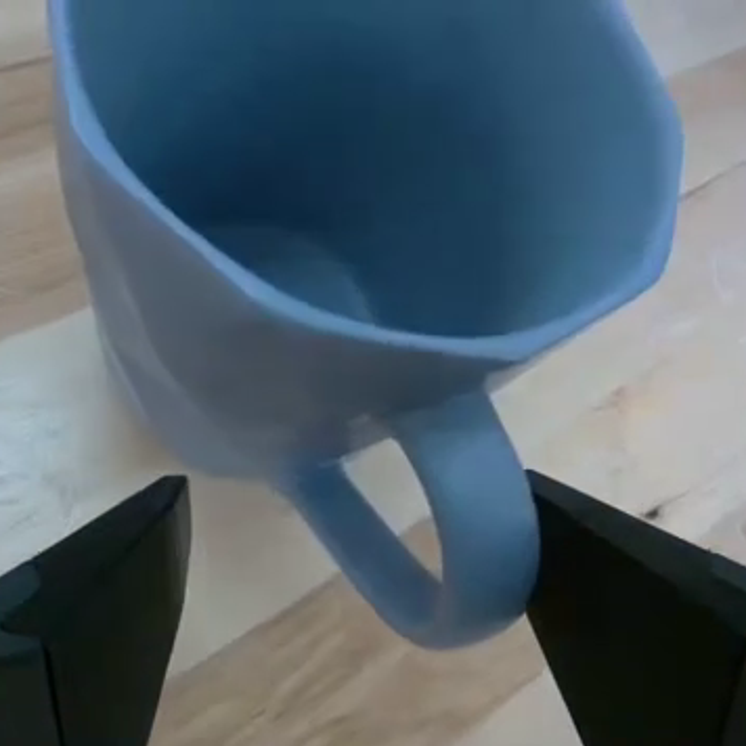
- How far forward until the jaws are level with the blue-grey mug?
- 5.7 cm
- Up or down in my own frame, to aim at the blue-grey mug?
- Up
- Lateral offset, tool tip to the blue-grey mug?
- Right 0.9 cm
